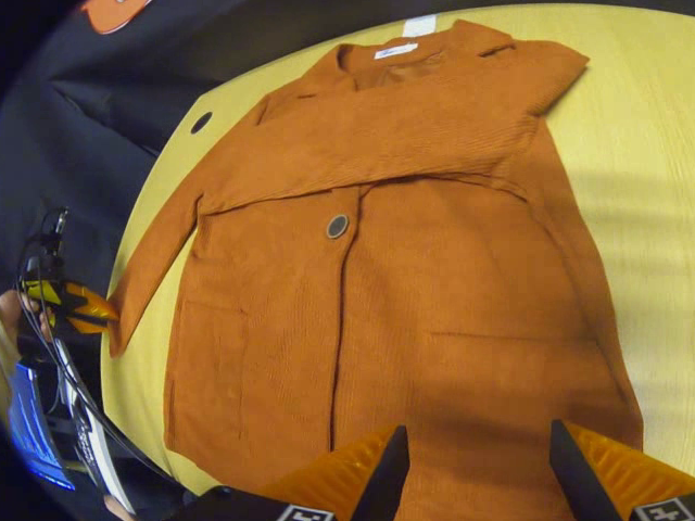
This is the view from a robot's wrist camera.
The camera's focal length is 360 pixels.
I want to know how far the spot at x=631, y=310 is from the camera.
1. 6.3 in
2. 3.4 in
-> 1
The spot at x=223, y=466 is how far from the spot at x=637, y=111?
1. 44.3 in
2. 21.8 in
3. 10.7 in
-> 2
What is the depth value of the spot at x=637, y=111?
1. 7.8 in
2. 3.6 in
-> 1
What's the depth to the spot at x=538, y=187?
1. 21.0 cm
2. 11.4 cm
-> 1
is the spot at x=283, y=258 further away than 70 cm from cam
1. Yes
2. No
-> 2
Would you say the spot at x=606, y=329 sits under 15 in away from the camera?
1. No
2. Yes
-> 2
